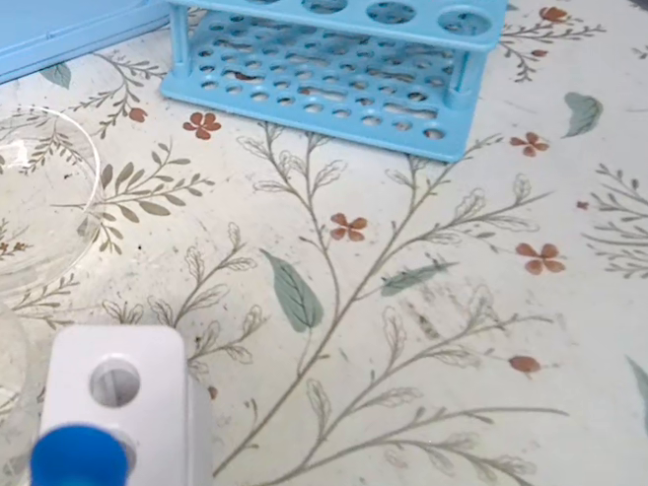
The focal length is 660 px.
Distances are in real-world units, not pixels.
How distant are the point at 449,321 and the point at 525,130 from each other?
0.098 m

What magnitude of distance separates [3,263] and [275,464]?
0.405 ft

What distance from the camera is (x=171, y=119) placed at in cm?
30.1

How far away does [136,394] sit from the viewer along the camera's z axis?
169mm

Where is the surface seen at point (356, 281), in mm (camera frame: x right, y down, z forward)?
(8, 12, 259)

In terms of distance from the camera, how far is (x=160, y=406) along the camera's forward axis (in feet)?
0.551

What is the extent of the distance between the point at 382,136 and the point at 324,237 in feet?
0.165

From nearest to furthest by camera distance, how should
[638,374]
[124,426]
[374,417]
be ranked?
[124,426] → [374,417] → [638,374]

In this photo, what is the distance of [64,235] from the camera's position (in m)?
0.255

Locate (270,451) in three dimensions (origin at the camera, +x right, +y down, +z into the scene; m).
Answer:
(-0.018, 0.060, 0.217)

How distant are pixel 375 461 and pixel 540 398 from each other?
0.054 metres

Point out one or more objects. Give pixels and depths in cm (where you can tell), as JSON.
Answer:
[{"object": "slim clear blue-capped test tube", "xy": [78, 480]}, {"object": "small white plastic tube rack", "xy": [121, 380], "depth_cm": 17.4}]

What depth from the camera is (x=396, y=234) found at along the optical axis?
0.897 feet

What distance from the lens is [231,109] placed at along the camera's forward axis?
29.8 centimetres

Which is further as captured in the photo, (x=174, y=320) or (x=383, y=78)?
(x=383, y=78)

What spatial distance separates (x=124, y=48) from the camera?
1.091 ft

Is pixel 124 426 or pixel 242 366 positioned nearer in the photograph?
pixel 124 426

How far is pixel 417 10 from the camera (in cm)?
26.2
